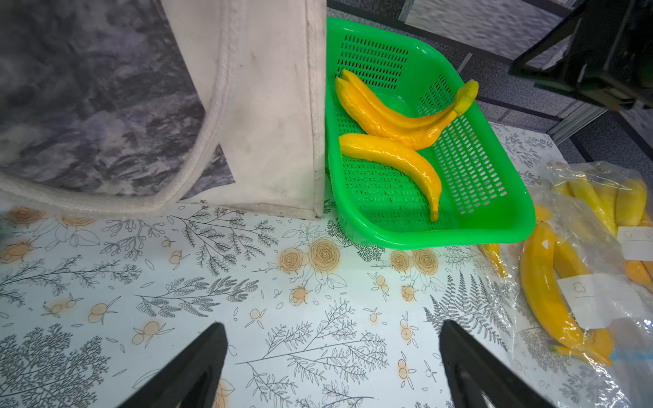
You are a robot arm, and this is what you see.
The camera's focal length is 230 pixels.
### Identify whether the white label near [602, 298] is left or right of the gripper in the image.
Right

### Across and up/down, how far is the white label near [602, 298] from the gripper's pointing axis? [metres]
0.324 m right and 0.131 m down

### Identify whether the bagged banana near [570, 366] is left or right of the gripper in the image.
Right

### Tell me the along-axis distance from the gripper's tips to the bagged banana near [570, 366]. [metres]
0.117 m

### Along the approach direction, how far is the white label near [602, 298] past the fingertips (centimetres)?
13.2 cm

